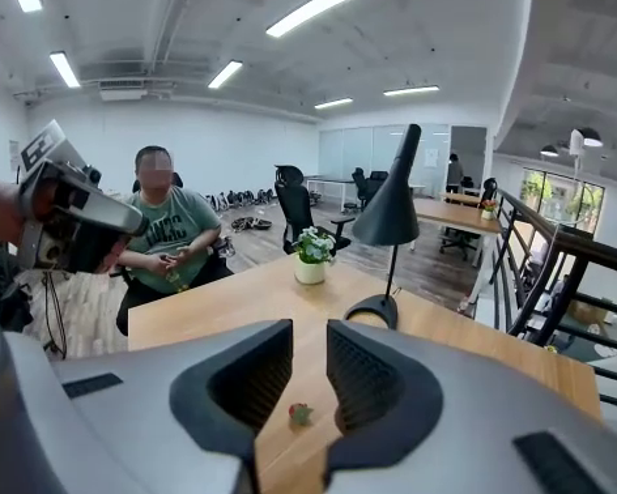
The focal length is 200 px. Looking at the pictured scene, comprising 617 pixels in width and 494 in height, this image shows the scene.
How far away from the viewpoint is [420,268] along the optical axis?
2.235 m

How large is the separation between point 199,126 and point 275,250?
13.211ft

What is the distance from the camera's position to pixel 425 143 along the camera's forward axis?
164.00 inches

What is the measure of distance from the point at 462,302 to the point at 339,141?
18.598 feet

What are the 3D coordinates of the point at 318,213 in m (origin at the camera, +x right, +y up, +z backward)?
(0.236, 0.799, -4.649)

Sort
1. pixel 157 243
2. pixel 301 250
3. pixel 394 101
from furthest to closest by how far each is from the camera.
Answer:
pixel 394 101 > pixel 157 243 > pixel 301 250

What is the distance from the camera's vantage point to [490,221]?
147.5cm

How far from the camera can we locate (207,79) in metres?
3.327

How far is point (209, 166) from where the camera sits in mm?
4515

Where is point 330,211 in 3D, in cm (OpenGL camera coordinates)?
(54.4, 90.1, -484.4)

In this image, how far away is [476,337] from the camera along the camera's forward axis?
43.0 cm

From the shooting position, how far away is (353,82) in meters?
4.327

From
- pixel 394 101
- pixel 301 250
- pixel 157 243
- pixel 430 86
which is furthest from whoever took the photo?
pixel 394 101

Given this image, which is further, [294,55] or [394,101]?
[394,101]

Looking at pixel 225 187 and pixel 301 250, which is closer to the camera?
pixel 301 250

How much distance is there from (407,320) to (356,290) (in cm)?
19.5

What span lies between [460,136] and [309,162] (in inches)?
183.84

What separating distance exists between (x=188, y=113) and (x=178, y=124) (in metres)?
0.412

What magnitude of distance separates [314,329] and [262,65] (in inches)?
216.42

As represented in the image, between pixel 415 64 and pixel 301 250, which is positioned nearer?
pixel 301 250

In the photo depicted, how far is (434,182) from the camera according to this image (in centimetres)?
434.1

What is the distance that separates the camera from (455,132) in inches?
143.45

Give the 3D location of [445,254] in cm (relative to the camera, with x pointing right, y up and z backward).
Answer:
(200.0, -14.0, -255.7)
